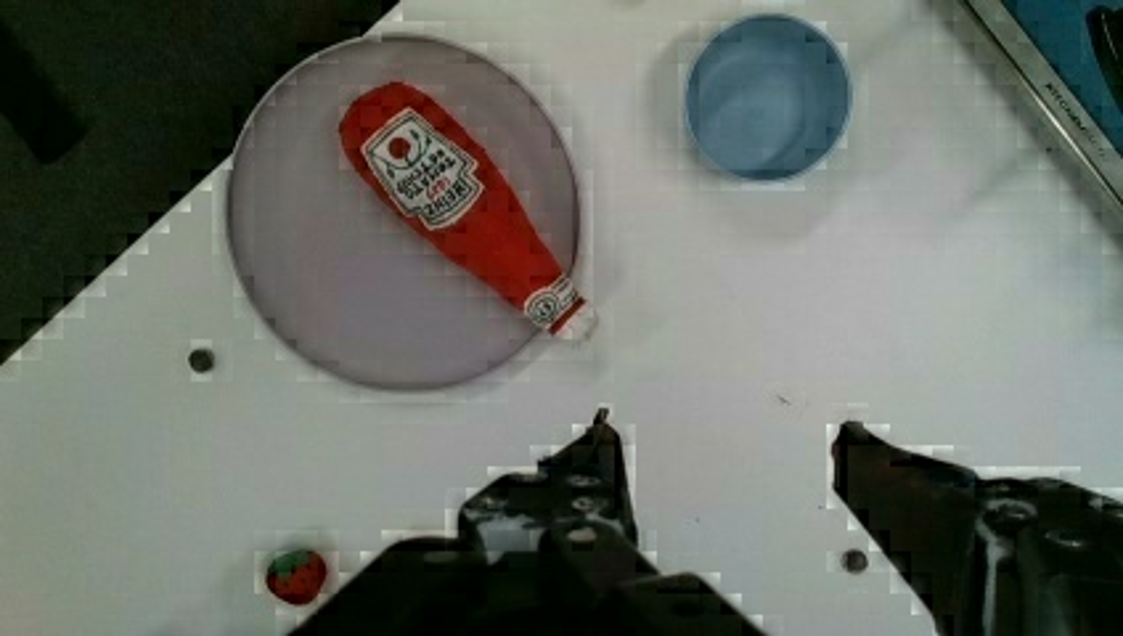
Hey, how would you shift the ketchup seen at (x=451, y=205) so it ends up where the lilac-grey plate seen at (x=329, y=290) is? Use the camera's left/right, up/down and forward/back.
=> 0.091 m left; 0.055 m down; 0.038 m forward
Does the ketchup seen at (x=451, y=205) measure less than 0.027 m in width? Write 1 for yes and 0 for no.
=> 0
